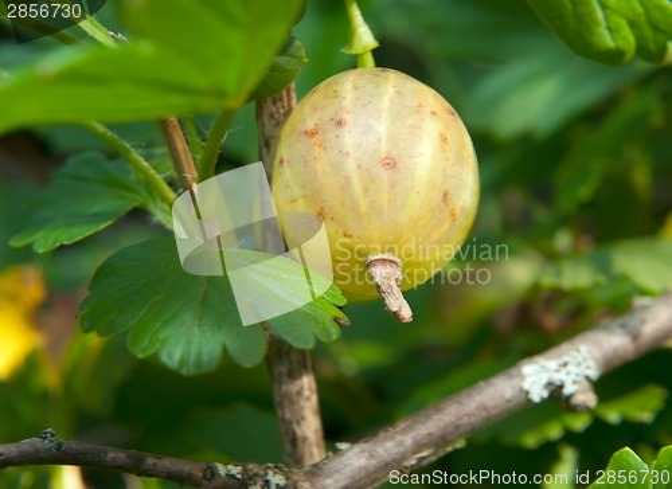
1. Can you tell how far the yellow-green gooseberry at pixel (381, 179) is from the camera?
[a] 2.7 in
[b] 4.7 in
b
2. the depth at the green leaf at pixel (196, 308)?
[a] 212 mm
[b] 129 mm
b
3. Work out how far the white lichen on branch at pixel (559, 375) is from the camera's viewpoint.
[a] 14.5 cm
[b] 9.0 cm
a
